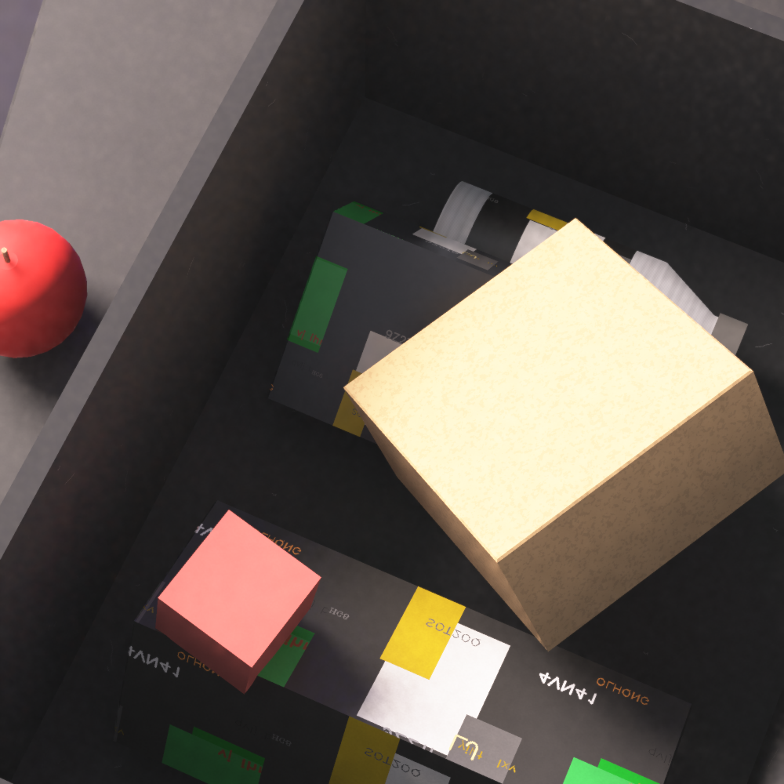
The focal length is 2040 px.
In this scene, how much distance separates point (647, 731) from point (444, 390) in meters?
0.153

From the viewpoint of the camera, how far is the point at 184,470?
2.968 ft

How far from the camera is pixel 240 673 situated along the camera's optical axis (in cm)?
74.8

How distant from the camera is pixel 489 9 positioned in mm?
868

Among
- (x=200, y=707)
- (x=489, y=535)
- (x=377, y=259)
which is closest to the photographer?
(x=489, y=535)

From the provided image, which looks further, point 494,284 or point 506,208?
point 506,208

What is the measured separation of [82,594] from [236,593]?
125 mm

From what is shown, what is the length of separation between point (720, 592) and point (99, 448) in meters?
0.284

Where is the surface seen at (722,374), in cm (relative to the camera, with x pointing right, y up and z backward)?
(11.9, 0.6, -73.8)

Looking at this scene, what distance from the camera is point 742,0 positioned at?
1008mm

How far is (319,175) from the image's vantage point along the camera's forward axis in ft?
3.126

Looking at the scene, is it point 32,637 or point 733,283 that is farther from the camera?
point 733,283

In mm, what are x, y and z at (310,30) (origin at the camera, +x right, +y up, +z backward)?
(-33, 147, -831)

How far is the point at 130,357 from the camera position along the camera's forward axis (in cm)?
76.9

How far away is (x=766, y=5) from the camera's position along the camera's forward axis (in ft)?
3.305

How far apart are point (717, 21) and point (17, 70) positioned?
1221mm

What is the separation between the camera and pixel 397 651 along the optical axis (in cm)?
79.1
